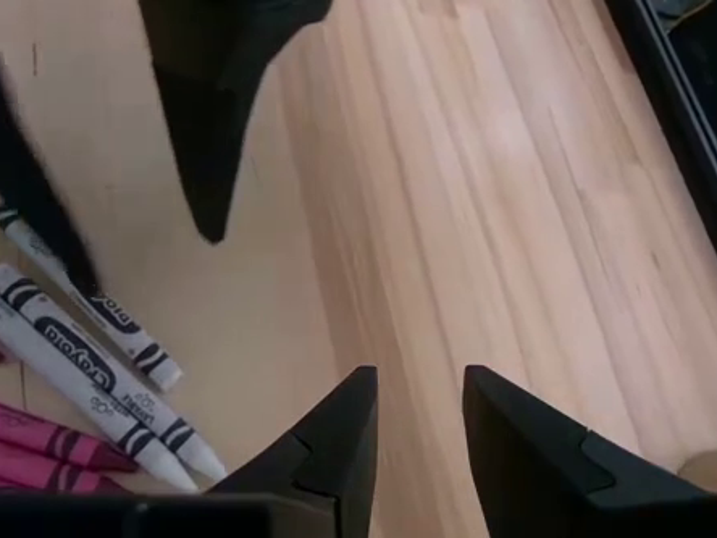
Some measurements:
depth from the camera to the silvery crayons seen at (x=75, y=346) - 152 mm
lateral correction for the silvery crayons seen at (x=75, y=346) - left
